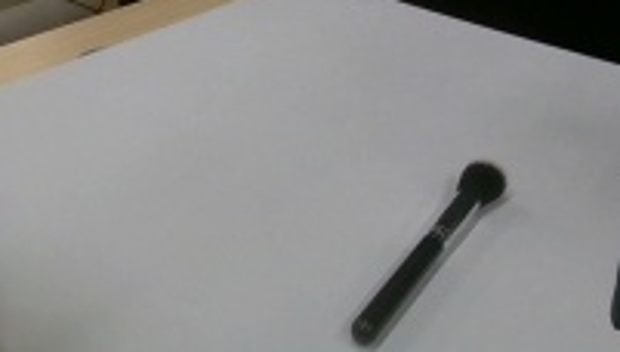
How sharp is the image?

It is somewhat soft and blurry, with little fine detail.

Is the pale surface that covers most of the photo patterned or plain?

Plain, with no pattern

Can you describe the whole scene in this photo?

A dark makeup brush lies diagonally on a plain, pale surface. A light wooden edge shows at the top left, and a black area fills the top right corner. Part of another dark object is just visible at the right edge.

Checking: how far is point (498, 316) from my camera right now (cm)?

31.1

